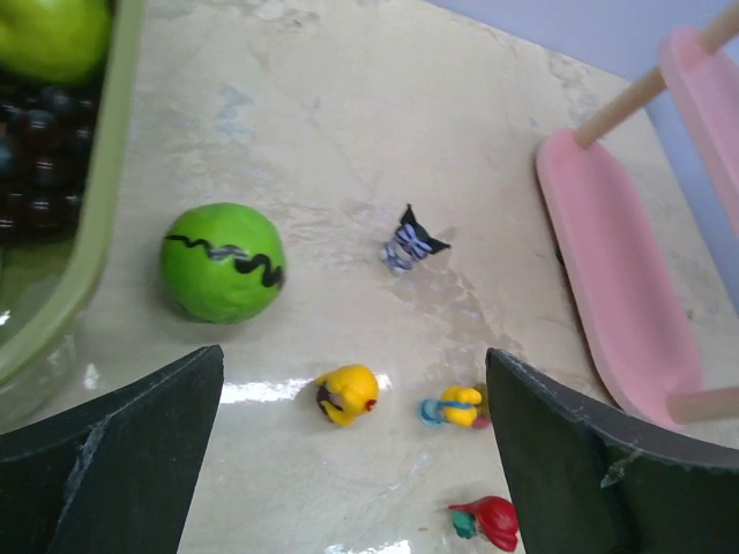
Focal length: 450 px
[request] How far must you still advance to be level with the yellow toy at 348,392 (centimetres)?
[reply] 6.3 centimetres
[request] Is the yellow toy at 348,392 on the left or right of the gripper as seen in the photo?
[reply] left
